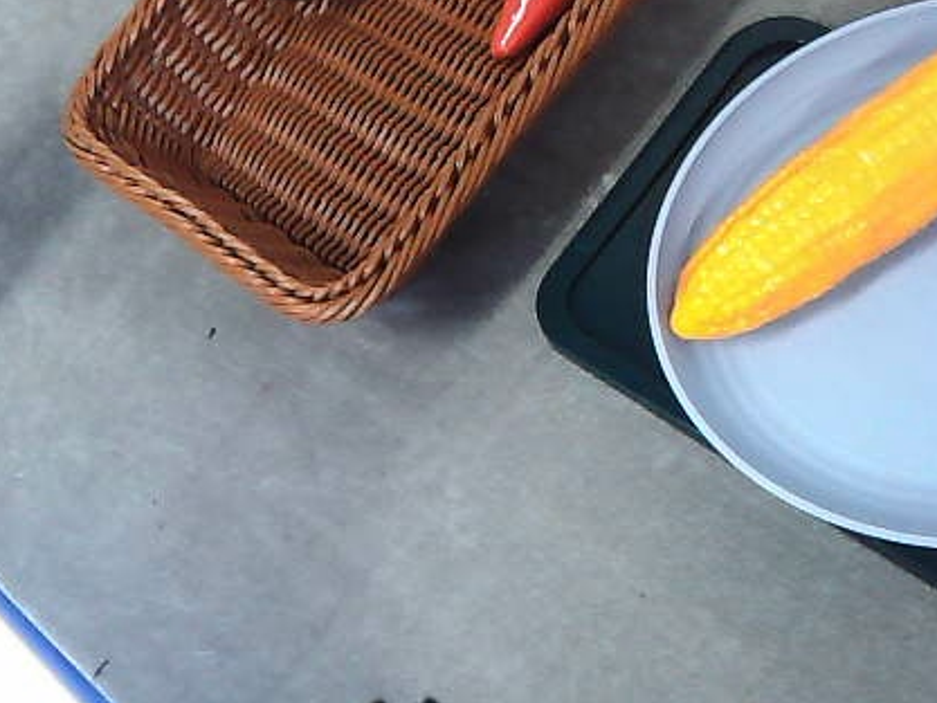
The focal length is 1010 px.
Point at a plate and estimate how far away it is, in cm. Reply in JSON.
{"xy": [917, 409], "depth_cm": 34.4}
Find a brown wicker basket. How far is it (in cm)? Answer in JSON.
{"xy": [315, 135], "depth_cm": 45.9}
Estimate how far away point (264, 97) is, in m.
0.477
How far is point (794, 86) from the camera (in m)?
0.367
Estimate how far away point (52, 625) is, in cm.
44.5
